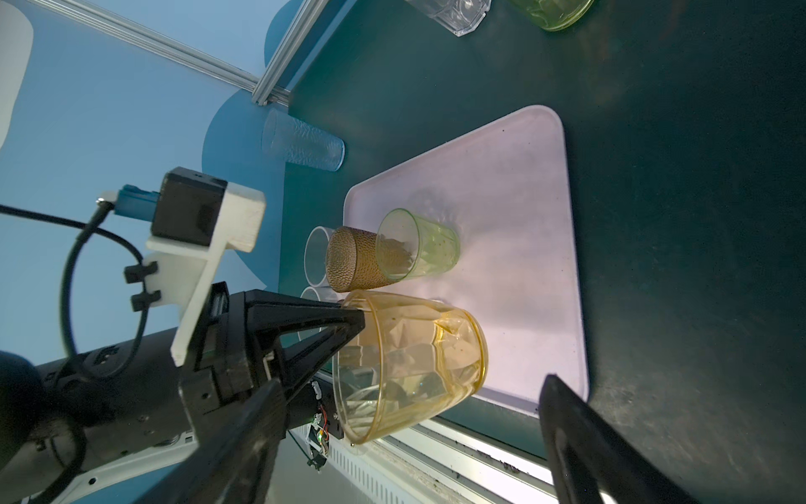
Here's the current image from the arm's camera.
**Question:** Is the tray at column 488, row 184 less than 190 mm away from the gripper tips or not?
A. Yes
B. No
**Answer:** B

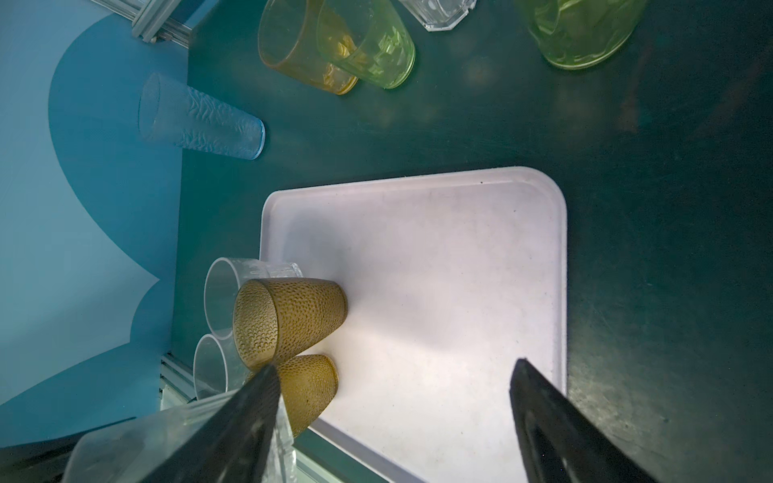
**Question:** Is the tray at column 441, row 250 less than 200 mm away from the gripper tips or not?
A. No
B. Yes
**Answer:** B

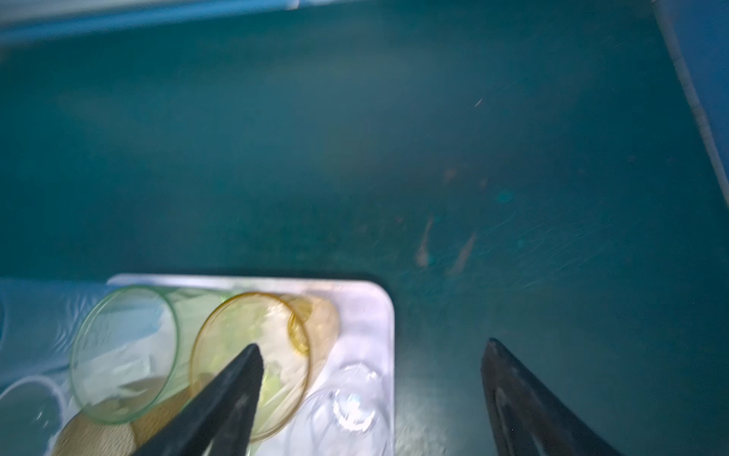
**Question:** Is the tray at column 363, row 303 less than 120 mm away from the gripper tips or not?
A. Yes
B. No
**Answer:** B

